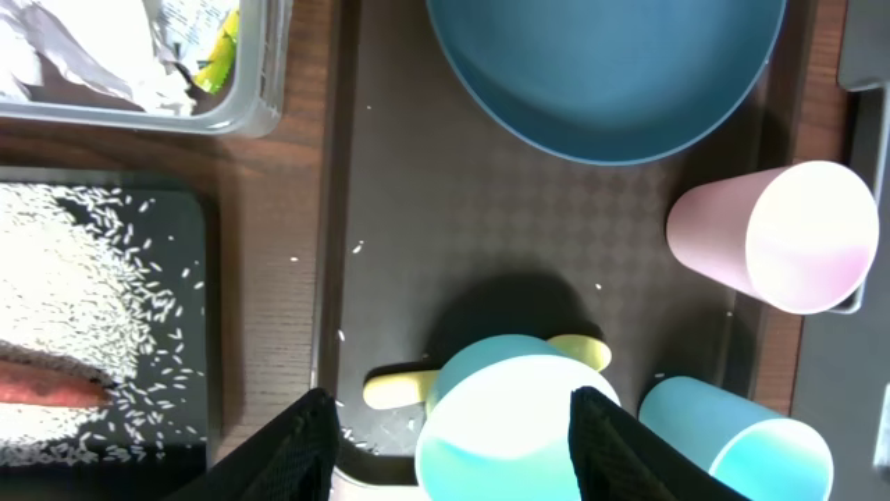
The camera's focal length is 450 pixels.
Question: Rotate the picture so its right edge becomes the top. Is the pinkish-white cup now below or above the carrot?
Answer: above

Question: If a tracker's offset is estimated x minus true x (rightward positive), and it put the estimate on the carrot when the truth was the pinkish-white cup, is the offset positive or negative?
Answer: negative

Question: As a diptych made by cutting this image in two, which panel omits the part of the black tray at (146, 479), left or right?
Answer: right

